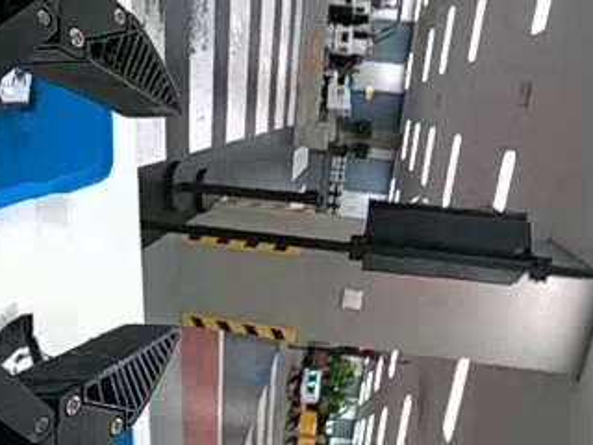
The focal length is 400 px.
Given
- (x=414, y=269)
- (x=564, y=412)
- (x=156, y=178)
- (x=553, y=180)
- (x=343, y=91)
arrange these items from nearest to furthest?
(x=414, y=269)
(x=156, y=178)
(x=564, y=412)
(x=553, y=180)
(x=343, y=91)

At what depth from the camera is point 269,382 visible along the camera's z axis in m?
7.331

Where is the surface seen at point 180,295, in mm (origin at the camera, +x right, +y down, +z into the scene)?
(-790, 504, 2811)

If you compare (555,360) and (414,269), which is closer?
(414,269)

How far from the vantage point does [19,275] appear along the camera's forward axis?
45.3cm

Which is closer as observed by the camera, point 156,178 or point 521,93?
point 156,178

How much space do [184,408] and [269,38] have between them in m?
3.703

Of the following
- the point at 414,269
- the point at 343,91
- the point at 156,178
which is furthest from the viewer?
the point at 343,91

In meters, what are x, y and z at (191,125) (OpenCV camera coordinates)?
(-0.687, -0.645, 2.697)

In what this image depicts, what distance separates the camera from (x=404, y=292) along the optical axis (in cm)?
254.9

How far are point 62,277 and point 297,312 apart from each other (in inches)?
89.70

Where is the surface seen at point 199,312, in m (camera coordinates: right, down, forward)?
(-0.668, 0.623, 2.825)

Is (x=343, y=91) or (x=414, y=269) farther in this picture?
(x=343, y=91)

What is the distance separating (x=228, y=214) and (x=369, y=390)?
926.3 centimetres

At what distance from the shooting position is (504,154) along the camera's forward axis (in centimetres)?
432.5

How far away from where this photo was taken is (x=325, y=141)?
7.571 m

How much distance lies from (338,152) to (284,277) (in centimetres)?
927.2

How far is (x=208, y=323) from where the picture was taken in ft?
9.319

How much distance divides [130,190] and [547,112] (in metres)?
3.889

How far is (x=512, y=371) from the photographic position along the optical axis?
355.2cm

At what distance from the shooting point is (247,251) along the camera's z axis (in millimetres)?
2638

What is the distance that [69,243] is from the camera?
20.68 inches

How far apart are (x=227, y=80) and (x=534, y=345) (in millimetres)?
2941
